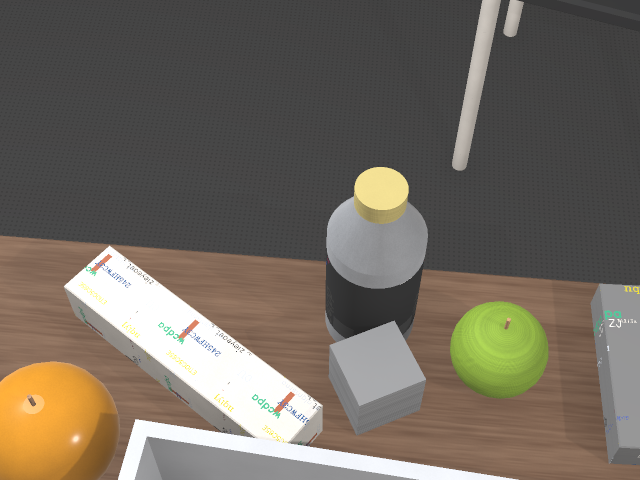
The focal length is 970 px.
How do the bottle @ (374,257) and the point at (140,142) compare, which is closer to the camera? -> bottle @ (374,257)
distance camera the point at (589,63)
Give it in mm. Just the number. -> 1992
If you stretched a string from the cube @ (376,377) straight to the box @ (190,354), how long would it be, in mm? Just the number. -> 115
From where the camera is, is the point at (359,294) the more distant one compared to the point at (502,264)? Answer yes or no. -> No.
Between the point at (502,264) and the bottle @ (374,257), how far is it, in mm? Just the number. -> 1198
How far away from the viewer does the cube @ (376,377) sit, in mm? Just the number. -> 584
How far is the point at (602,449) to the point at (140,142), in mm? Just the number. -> 1401
